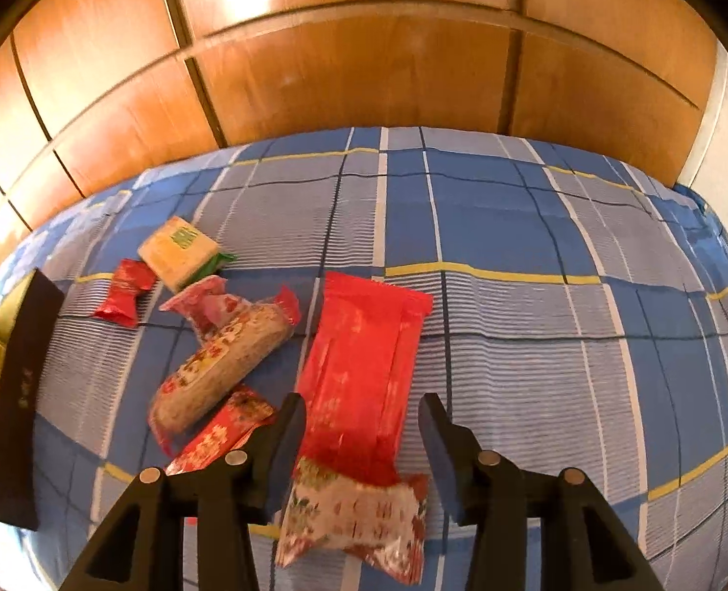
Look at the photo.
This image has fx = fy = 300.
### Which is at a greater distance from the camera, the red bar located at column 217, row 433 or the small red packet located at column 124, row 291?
Farther: the small red packet

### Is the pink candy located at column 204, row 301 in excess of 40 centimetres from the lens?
No.

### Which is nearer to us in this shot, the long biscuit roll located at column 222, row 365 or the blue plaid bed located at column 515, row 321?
Pretty sure it's the long biscuit roll.

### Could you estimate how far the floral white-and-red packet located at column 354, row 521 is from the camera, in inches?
I'd estimate 3.6 inches.

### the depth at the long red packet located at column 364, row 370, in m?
I'd say 0.140 metres.

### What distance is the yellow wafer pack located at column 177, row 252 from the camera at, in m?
Roughly 0.197 metres.

